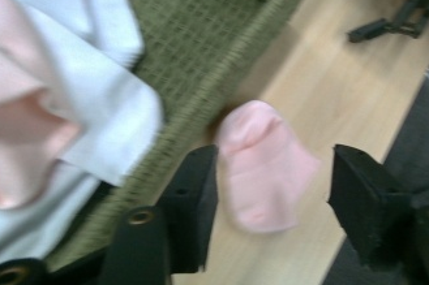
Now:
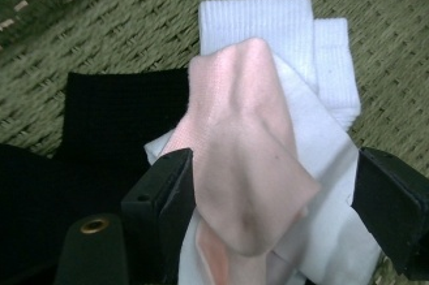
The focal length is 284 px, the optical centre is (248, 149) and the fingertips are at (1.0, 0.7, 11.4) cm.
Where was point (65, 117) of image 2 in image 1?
out of view
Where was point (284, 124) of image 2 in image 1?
[32, 51]
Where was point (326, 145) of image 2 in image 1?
[100, 75]
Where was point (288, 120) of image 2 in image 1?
[44, 52]
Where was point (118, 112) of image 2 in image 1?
out of view
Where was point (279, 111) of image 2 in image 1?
[23, 41]
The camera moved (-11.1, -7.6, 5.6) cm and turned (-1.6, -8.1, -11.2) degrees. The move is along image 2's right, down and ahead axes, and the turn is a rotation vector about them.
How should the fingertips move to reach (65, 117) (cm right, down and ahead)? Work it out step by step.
Match in image 1: out of view, so can't triangulate
Depth ~ 15.3 cm
Right of the camera = (x - centre x) * depth / focal length = (65 - 248) * 15.3 / 284 = -9.9 cm
Down from the camera = (y - centre y) * depth / focal length = (117 - 149) * 15.3 / 284 = -1.7 cm
From the fingertips = (right, down, depth) - fingertips = (-9.9, -1.7, 15.3) - (1.0, 0.7, 11.4) = (-10.9, -2.4, 3.9) cm
Between the fingers? no
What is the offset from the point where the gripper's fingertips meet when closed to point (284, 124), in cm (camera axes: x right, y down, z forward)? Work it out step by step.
Match in image 1: (32, 51)
Lens distortion: small
With the camera's turn undone = (32, 51) rotated by (1.6, 8.1, 11.2) degrees = (109, 17)
Disparity in x = 109 - 284 = -175 px
Pixels from centre = 109 - 248 = -139 px
Depth = (focal length * move right - pixels from centre * move ahead) / disparity = (284 * (-11.1) - (-139) * 5.6) / (-175) = (-3152.4 - (-778.4)) / (-175) = -2374 / (-175) = 13.6 cm
Right of the camera = (x - centre x) * depth / focal length = (284 - 248) * 13.6 / 284 = 1.7 cm
Down from the camera = (y - centre y) * depth / focal length = (124 - 149) * 13.6 / 284 = -1.2 cm
From the fingertips = (right, down, depth) - fingertips = (1.7, -1.2, 13.6) - (1.0, 0.7, 11.4) = (0.7, -1.9, 2.2) cm
Between the fingers? no
